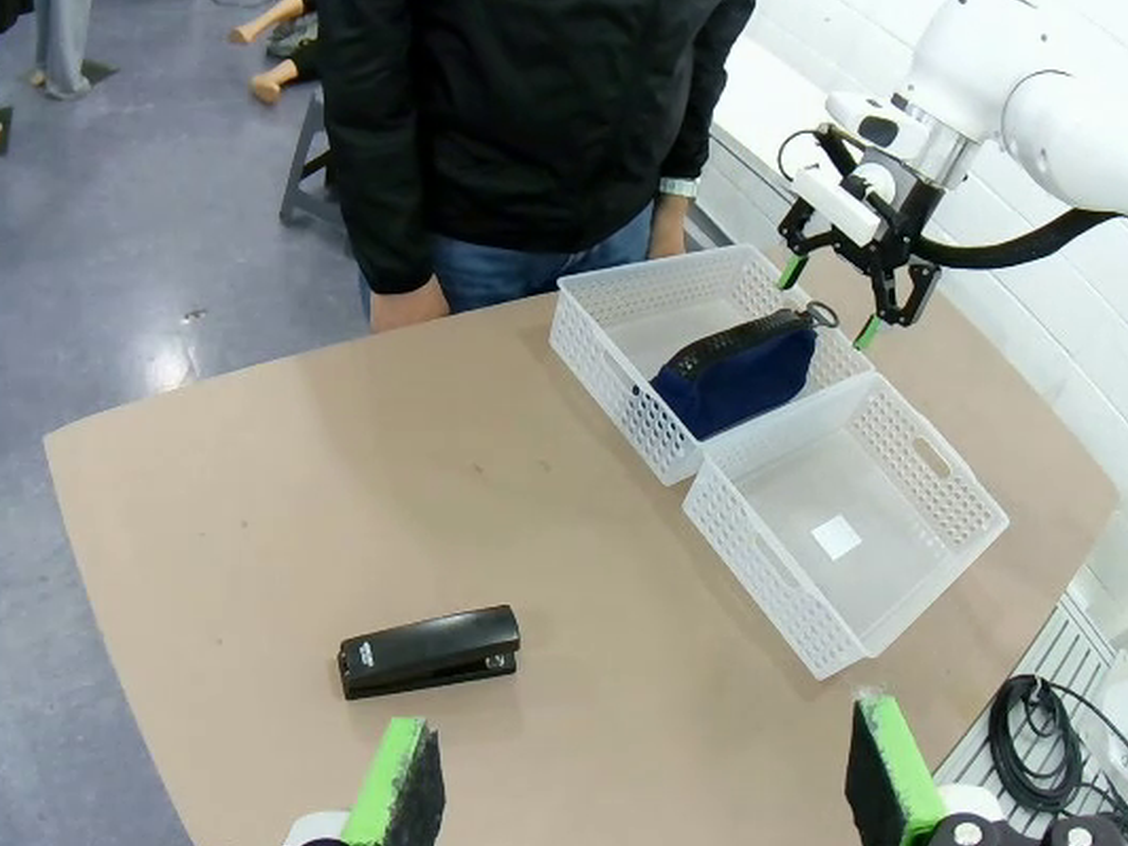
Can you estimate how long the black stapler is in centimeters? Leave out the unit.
11.7
